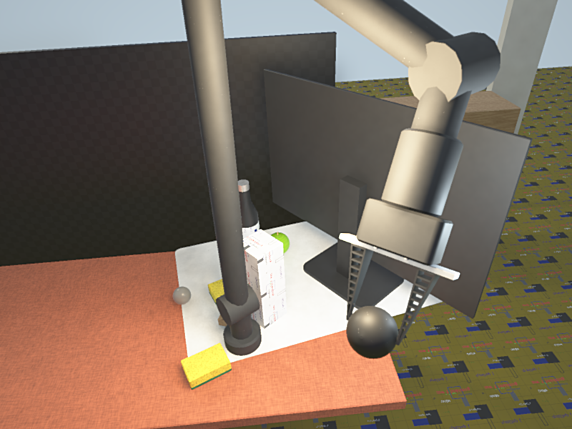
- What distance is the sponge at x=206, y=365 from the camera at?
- ~78.7 cm
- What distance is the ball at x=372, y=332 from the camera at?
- ~41.7 cm
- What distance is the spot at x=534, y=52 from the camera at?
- ~208.8 cm
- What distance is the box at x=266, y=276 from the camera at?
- ~81.8 cm
